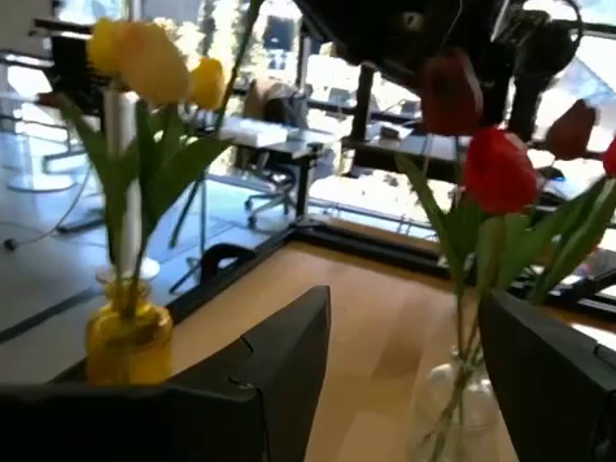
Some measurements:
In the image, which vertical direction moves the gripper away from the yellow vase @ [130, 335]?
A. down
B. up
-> B. up
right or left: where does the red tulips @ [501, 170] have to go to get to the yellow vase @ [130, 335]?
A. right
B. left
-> B. left
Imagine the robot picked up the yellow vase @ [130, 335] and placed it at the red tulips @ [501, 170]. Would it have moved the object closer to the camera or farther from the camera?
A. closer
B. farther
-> A. closer
